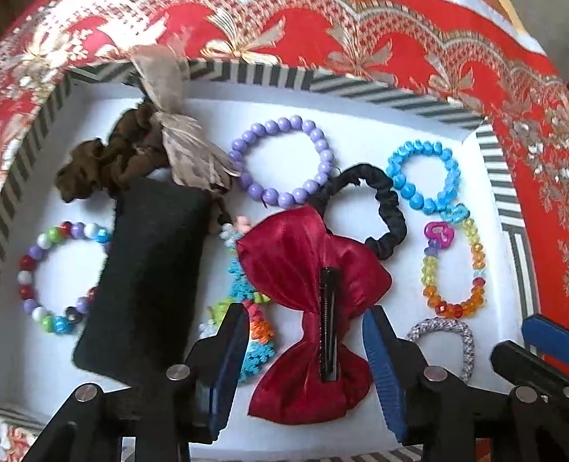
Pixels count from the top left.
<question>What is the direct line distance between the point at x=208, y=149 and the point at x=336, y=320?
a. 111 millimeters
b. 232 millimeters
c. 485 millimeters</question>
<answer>a</answer>
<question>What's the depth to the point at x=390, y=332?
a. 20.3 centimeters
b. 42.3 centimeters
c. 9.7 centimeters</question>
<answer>c</answer>
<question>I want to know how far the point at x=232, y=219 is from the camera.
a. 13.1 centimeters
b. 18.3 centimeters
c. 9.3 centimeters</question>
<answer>b</answer>
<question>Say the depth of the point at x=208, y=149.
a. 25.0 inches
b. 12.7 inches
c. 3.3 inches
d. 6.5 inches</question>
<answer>d</answer>
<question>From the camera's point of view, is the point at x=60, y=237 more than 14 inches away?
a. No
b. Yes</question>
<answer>a</answer>
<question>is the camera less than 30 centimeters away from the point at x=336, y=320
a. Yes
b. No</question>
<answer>a</answer>
